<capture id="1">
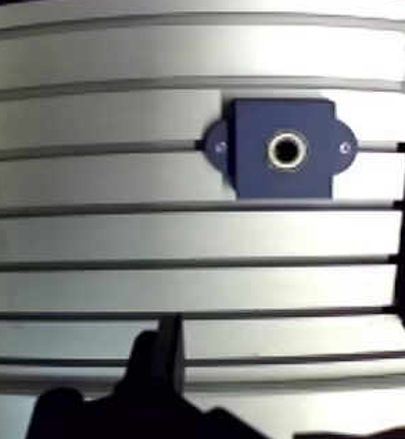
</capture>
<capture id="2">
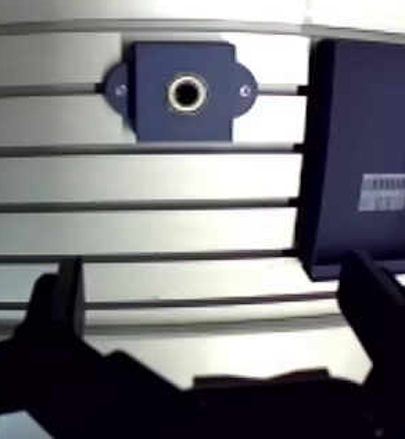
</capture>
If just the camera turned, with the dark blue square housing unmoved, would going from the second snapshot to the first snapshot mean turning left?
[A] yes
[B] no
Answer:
A
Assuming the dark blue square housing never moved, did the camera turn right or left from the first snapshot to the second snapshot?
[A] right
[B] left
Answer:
A
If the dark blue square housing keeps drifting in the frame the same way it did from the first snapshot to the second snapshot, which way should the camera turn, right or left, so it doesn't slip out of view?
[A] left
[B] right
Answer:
A
